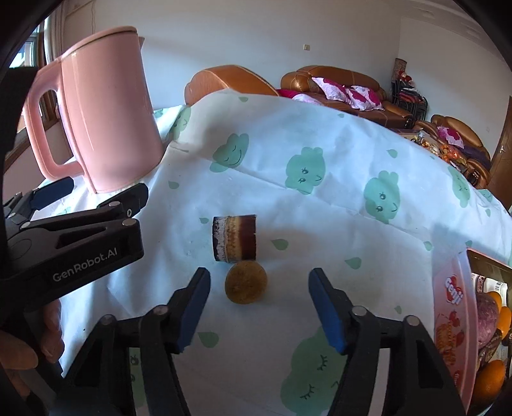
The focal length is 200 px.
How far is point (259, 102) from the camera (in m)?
0.24
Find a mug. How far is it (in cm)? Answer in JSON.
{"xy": [102, 133], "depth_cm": 16.1}
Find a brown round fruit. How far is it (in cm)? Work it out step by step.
Location: (246, 279)
Edge pixels: (225, 282), (267, 282)
Span in the image = 267 − 225 = 42 px
True span ≈ 2.6 cm
Depth = focal length × true span / span in the image = 200 × 2.6 / 42 = 12.4 cm
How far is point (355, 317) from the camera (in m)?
0.07
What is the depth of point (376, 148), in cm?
18.4
